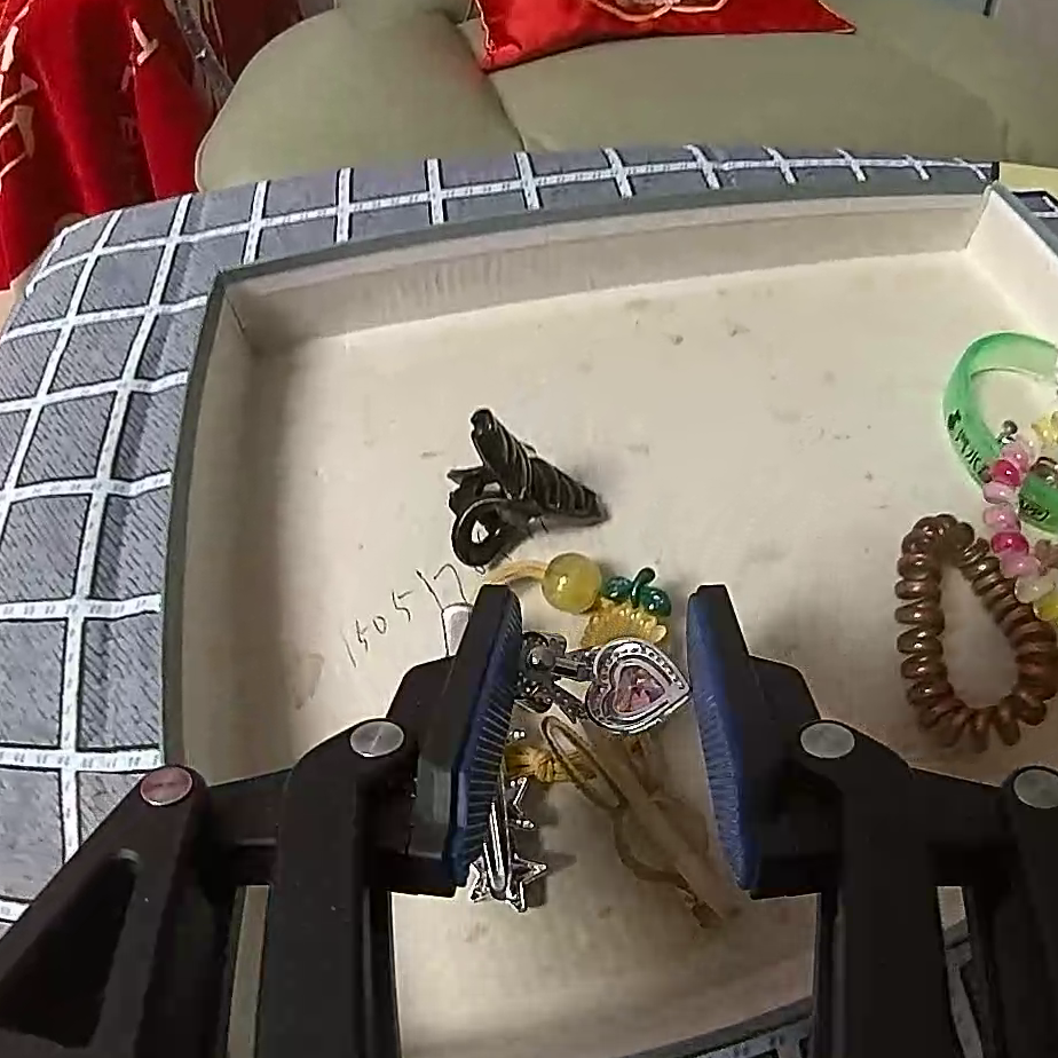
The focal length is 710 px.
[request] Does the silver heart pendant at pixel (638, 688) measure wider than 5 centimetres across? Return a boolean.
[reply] False
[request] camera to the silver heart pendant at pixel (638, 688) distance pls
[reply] Approximately 13.4 centimetres
